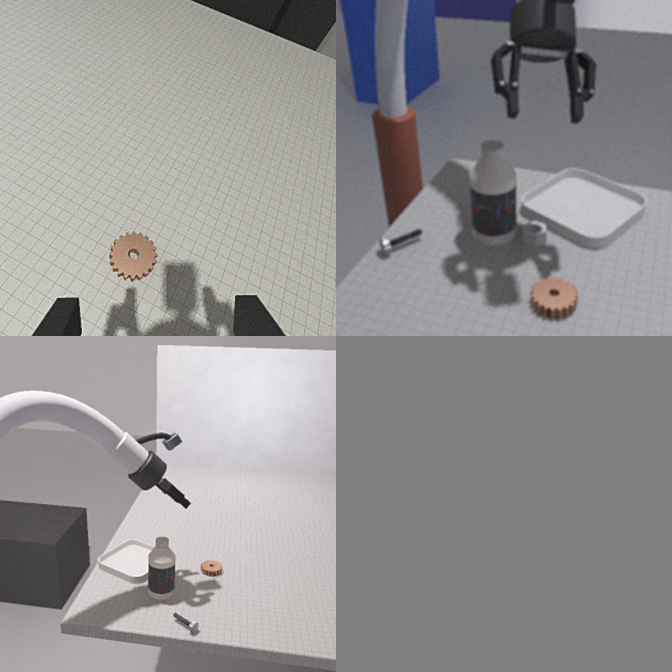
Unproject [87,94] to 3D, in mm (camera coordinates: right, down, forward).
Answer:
(-141, -128, 472)

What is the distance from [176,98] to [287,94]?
0.248 meters

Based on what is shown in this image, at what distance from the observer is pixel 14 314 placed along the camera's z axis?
10.39 inches

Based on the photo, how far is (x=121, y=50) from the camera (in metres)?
0.565

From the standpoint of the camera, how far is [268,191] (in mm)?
425

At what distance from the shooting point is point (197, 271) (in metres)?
0.329

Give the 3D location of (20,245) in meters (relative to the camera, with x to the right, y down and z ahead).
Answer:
(-0.174, 0.091, 0.305)

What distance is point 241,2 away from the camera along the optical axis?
3.651 ft

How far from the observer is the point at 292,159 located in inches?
18.72

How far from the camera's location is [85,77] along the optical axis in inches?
19.49

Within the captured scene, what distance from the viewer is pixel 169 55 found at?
585mm

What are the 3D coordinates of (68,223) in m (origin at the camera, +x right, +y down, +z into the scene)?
(-0.126, 0.071, 0.331)

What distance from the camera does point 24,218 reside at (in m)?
0.323
